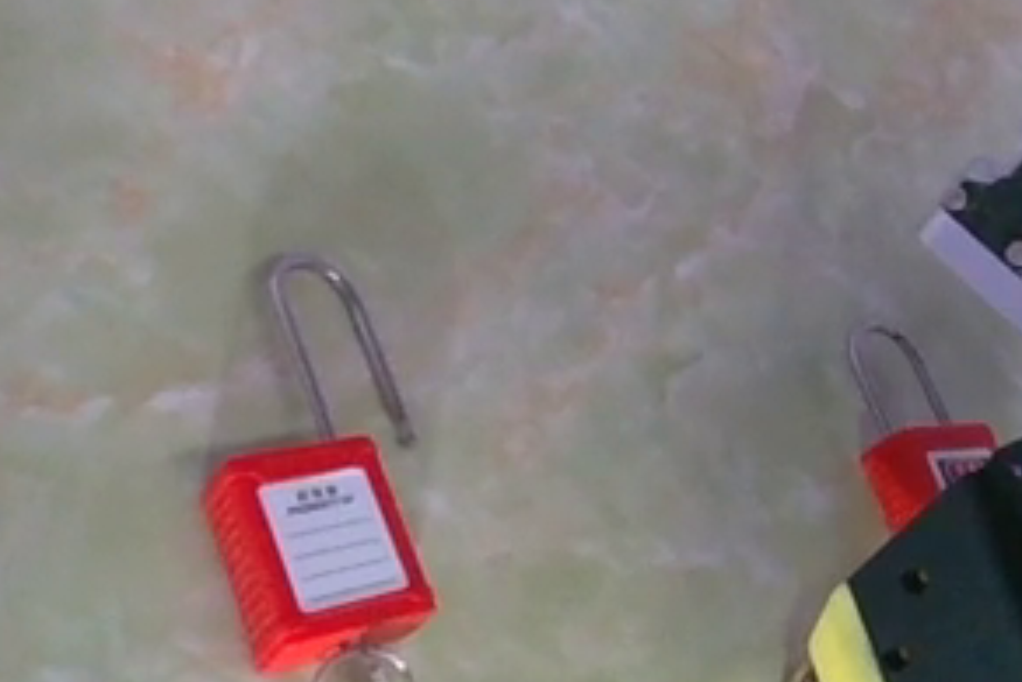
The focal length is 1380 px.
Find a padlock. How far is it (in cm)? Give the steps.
Position in the image: (313, 543)
Endpoints: (209, 517), (394, 497)
Span in pixels = sqrt((394 - 209)**2 + (517 - 497)**2) = 186 px
Actual span ~ 4.2 cm
Depth = focal length * actual span / span in pixels = 1380 * 4.2 / 186 = 31.2 cm
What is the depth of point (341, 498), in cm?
31.1
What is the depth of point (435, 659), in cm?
32.4
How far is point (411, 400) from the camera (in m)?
0.358
